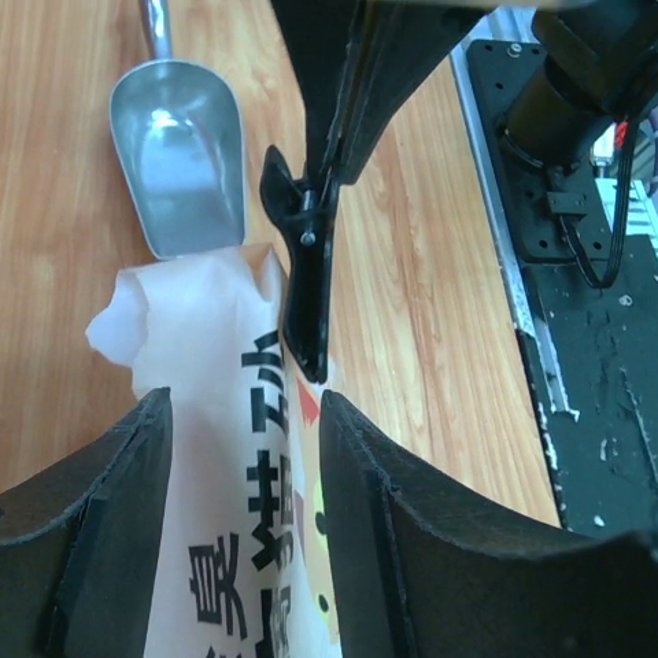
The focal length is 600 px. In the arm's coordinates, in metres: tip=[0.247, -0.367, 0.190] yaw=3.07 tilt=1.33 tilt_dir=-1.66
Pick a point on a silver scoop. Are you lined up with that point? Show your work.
Silver scoop: at (177, 126)
Spot straight below the gripper: (245, 403)
Gap right in the picture ≈ -0.037 m
Gap up in the picture ≈ 0.245 m
Picture right, in the arm's axes = (cos(yaw), sin(yaw)) = (cos(3.07), sin(3.07)) = (-0.997, 0.072)
Picture up, in the arm's axes = (-sin(yaw), cos(yaw)) = (-0.072, -0.997)
Move = gap right * picture right + gap up * picture up = -0.037 * (-0.997, 0.072) + 0.245 * (-0.072, -0.997) = (0.019, -0.247) m
Target = tip + move = (0.247, -0.367) + (0.019, -0.247) = (0.266, -0.614) m
Length of the move = sqrt(0.019^2 + (-0.247)^2) = 0.248 m
Lined up (within 0.02 m)? 0.248 >= 0.02, so no
